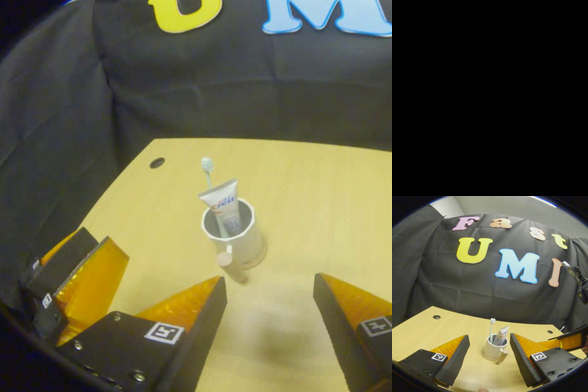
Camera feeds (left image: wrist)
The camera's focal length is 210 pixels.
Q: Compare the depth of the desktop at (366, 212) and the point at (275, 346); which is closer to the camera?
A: The point at (275, 346).
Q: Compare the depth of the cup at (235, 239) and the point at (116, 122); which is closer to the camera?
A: The cup at (235, 239).
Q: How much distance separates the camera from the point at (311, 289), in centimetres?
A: Approx. 25.5 centimetres.
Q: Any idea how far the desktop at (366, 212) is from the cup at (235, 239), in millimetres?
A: Approx. 266 millimetres.
